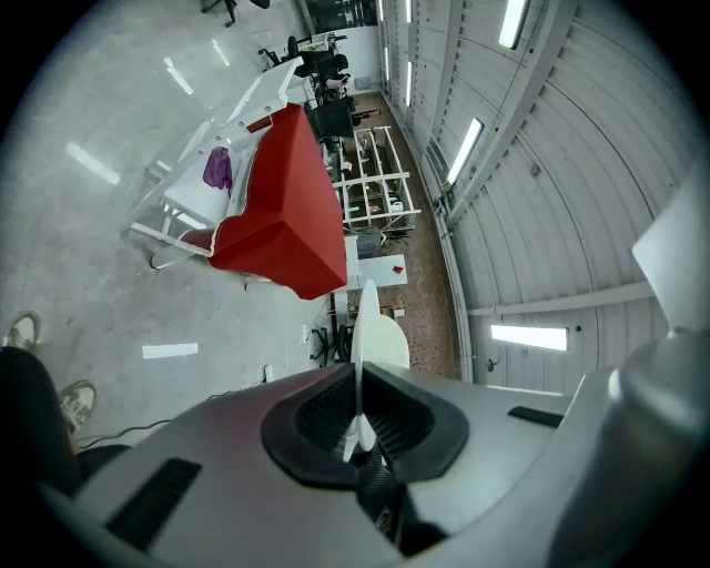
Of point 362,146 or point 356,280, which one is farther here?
point 362,146

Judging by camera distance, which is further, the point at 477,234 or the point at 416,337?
the point at 416,337

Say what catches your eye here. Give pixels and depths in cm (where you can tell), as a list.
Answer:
- plate (363, 332)
- red table (282, 211): 33.5 cm

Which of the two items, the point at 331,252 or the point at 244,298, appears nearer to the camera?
the point at 331,252

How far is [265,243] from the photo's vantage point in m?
0.392

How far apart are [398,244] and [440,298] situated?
4.531ft

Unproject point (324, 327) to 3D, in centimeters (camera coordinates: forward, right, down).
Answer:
(257.0, -45.4, 69.5)

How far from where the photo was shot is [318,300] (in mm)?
2639

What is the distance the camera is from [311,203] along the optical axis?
51.4 centimetres

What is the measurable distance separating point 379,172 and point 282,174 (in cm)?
339.4

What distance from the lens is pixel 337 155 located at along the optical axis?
11.735 feet

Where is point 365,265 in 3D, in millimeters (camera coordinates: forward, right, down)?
(2744, 201, -300)

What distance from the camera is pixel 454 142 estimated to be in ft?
7.397

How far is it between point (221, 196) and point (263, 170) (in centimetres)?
27.2

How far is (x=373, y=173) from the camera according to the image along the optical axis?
3.528 metres

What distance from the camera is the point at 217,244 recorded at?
0.305m

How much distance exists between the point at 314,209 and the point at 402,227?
10.297ft

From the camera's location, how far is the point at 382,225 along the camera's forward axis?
11.279ft
